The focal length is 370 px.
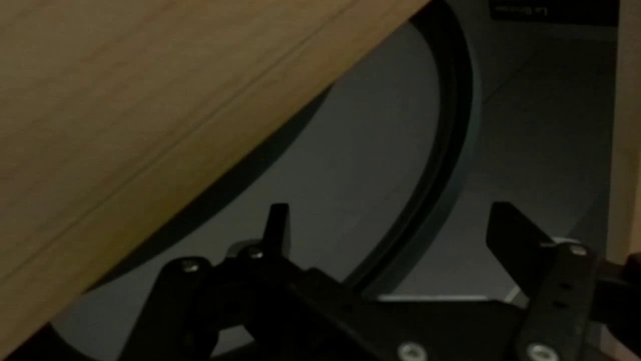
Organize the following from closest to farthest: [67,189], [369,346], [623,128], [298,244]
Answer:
1. [369,346]
2. [67,189]
3. [623,128]
4. [298,244]

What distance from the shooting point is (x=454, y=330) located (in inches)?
3.38

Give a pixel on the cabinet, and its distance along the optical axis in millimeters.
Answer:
(200, 155), 108 millimeters

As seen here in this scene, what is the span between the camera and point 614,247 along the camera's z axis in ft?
1.088

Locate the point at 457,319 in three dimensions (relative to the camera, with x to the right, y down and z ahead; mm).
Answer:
(33, 34, 89)

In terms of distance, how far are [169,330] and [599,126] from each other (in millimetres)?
595

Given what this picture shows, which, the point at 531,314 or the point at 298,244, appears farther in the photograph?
the point at 298,244

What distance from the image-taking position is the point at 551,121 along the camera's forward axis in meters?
0.534

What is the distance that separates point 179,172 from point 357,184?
420mm

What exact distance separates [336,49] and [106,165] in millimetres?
75

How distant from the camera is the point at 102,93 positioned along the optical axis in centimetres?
8.8

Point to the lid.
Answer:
(371, 145)

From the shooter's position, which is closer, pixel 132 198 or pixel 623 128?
pixel 132 198

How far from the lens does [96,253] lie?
0.103 m

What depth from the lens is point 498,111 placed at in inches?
22.91

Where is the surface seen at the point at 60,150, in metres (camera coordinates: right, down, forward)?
(-0.063, -0.007, 0.088)

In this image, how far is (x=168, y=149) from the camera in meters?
0.102

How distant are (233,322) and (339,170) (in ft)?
1.254

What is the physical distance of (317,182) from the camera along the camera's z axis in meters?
0.476
